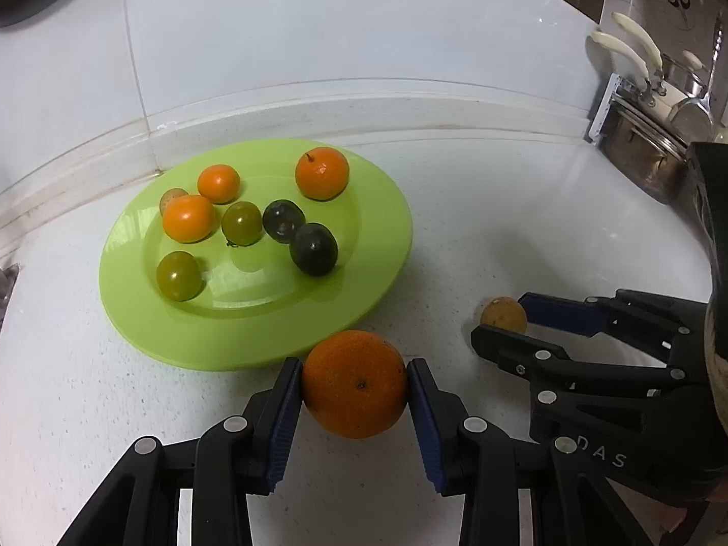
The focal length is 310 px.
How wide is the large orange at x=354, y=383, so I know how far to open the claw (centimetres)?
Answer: 3.7 cm
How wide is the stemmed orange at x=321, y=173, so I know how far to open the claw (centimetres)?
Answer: 3.9 cm
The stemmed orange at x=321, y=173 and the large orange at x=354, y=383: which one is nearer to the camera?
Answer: the large orange
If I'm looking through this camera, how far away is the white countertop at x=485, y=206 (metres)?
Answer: 0.250 m
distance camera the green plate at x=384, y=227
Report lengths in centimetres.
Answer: 19.8 cm
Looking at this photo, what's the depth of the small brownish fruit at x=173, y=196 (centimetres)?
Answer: 19.3 cm
